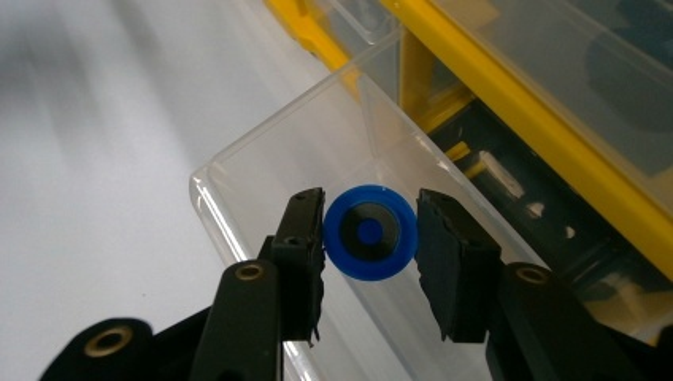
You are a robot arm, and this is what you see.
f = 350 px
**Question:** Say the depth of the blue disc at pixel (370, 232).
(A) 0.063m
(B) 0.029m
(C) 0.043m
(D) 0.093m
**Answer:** (D) 0.093m

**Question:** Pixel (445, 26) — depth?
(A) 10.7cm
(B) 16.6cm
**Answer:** (A) 10.7cm

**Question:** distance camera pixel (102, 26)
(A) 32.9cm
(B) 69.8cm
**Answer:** (A) 32.9cm

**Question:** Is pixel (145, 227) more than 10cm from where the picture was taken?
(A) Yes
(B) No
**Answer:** (A) Yes

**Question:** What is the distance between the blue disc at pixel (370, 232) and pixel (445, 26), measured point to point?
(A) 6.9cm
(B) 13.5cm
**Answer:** (A) 6.9cm

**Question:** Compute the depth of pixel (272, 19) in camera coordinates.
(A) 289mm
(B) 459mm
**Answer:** (A) 289mm

